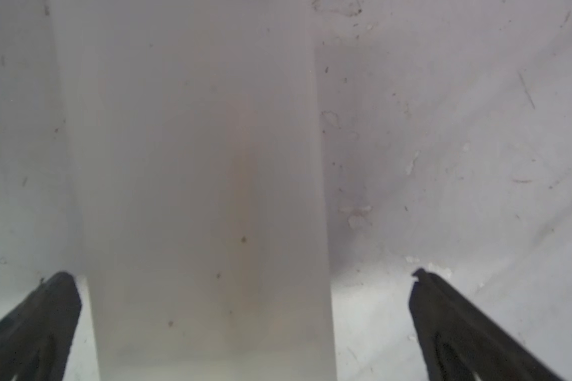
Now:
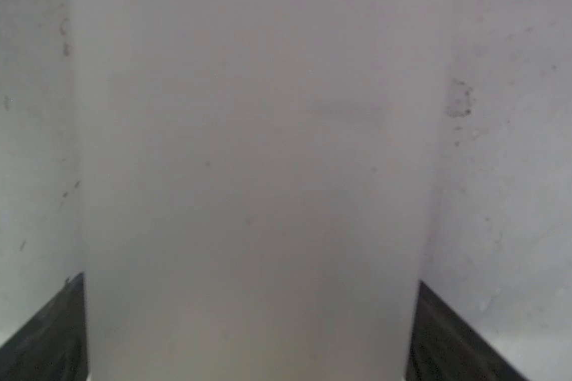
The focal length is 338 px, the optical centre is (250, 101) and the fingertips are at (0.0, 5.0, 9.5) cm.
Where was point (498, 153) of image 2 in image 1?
[389, 39]
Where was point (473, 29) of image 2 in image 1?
out of view
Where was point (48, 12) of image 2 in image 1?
out of view
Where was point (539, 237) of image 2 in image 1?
[437, 103]
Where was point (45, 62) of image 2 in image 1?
[31, 22]
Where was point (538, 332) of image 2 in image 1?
[457, 184]
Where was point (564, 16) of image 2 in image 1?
out of view
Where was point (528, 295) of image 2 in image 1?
[441, 153]
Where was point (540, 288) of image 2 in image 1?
[449, 146]
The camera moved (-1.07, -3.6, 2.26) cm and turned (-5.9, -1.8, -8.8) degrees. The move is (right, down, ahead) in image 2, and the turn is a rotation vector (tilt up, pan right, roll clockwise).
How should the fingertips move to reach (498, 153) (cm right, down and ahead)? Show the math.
Match in image 1: (389, 39)
Lens distortion: small
With the camera's turn undone = (389, 39) rotated by (5.9, 1.8, 8.8) degrees = (416, 25)
Disparity in y = 25 - 153 = -128 px
Pixels from centre = 25 - 101 = -76 px
Depth = (focal length * move down - pixels from centre * move ahead) / disparity = (338 * (-3.6) - (-76) * 2.26) / (-128) = (-1216.8 - (-171.76)) / (-128) = -1045.04 / (-128) = 8.2 cm
Right of the camera = (x - centre x) * depth / focal length = (498 - 250) * 8.2 / 338 = 6.0 cm
Down from the camera = (y - centre y) * depth / focal length = (153 - 101) * 8.2 / 338 = 1.3 cm
From the fingertips = (right, down, depth) - fingertips = (6.0, 1.3, 8.2) - (0.0, 5.0, 9.5) = (6.0, -3.7, -1.3) cm
Would closing now pinch that exact spot? no
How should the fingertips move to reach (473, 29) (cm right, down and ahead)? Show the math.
Match in image 1: out of view, so can't triangulate
Depth by eye: about 8.3 cm
Right of the camera = (x - centre x) * depth / focal length = (473 - 250) * 8.3 / 338 = 5.5 cm
Down from the camera = (y - centre y) * depth / focal length = (29 - 101) * 8.3 / 338 = -1.8 cm
From the fingertips = (right, down, depth) - fingertips = (5.5, -1.8, 8.3) - (0.0, 5.0, 9.5) = (5.5, -6.8, -1.2) cm
Would closing now pinch that exact spot? no
